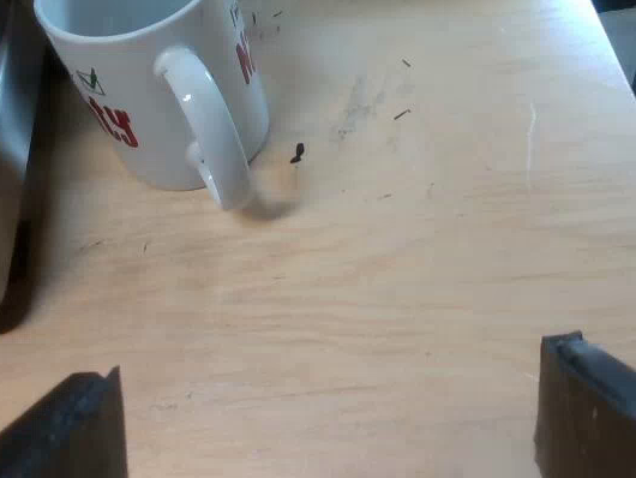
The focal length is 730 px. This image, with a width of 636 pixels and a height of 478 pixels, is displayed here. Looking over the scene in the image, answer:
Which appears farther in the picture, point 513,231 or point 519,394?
point 513,231

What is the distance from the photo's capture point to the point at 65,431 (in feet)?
0.29

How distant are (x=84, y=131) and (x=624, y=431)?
1.172 feet

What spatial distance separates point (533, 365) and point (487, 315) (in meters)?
0.03

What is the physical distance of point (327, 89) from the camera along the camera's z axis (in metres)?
0.38

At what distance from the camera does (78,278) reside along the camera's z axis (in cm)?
33.8

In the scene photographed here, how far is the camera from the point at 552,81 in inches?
14.16

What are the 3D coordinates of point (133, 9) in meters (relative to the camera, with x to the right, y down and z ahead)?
(-0.087, -0.109, 0.349)

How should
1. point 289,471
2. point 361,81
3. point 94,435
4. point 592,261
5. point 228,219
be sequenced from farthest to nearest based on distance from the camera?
point 361,81 → point 228,219 → point 592,261 → point 289,471 → point 94,435

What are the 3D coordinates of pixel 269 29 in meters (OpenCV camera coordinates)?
(-0.028, -0.119, 0.419)

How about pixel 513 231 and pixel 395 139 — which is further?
pixel 395 139

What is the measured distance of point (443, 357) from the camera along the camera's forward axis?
0.937 ft

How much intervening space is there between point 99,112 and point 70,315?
0.298 ft

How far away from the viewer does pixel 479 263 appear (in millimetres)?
307

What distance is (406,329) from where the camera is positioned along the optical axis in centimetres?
29.5

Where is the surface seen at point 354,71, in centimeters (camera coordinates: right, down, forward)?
(1.9, -8.8, 38.7)

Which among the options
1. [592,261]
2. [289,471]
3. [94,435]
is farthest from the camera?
[592,261]

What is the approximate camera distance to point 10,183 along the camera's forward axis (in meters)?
0.33

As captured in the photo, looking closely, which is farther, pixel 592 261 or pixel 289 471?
pixel 592 261

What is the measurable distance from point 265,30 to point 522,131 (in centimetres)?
16.1

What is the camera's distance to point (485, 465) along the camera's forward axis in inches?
10.22

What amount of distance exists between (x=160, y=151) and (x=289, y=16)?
0.14 m

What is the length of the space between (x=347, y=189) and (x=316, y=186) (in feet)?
0.05
